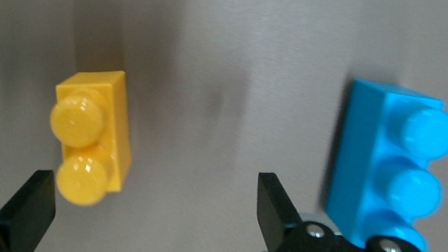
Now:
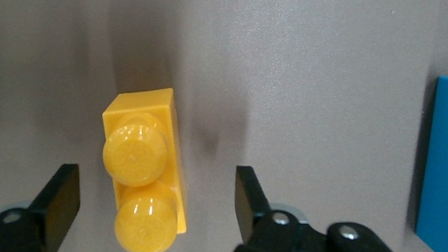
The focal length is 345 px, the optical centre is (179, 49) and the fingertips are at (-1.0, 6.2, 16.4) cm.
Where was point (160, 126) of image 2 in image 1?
[102, 100]
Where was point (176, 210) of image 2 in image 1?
[109, 171]
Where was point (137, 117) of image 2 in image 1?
[84, 91]
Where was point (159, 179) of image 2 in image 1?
[98, 144]
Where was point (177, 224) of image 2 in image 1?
[110, 182]
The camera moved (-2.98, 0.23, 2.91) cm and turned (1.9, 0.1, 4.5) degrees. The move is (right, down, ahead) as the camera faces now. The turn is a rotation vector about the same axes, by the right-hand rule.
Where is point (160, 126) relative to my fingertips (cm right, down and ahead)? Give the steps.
In image 1: (102, 100)
Lens distortion: small
Corrected for the turn = (102, 100) rotated by (-1.9, -0.1, -4.5) degrees = (106, 118)
Shift in x = 106 - 160 = -54 px
Pixels from centre = 106 - 179 = -73 px
Depth = (focal length * move right - pixels from centre * move ahead) / shift = (345 * (-2.98) - (-73) * 2.91) / (-54) = (-1028.1 - (-212.43)) / (-54) = -815.67 / (-54) = 15.1 cm
Right of the camera = (x - centre x) * depth / focal length = (160 - 179) * 15.1 / 345 = -0.8 cm
Down from the camera = (y - centre y) * depth / focal length = (126 - 49) * 15.1 / 345 = 3.4 cm
Offset = (right, down, depth) - fingertips = (-0.8, 3.4, 15.1) - (-1.0, 6.2, 16.4) = (0.2, -2.8, -1.3) cm
Between the fingers? no
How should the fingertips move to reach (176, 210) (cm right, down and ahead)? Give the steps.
In image 1: (109, 171)
Lens distortion: small
Corrected for the turn = (109, 171) rotated by (-1.9, -0.1, -4.5) degrees = (118, 189)
Shift in x = 118 - 176 = -58 px
Pixels from centre = 118 - 179 = -61 px
Depth = (focal length * move right - pixels from centre * move ahead) / shift = (345 * (-2.98) - (-61) * 2.91) / (-58) = (-1028.1 - (-177.51)) / (-58) = -850.59 / (-58) = 14.7 cm
Right of the camera = (x - centre x) * depth / focal length = (176 - 179) * 14.7 / 345 = -0.1 cm
Down from the camera = (y - centre y) * depth / focal length = (210 - 49) * 14.7 / 345 = 6.9 cm
Offset = (right, down, depth) - fingertips = (-0.1, 6.9, 14.7) - (-1.0, 6.2, 16.4) = (0.9, 0.7, -1.7) cm
Between the fingers? yes
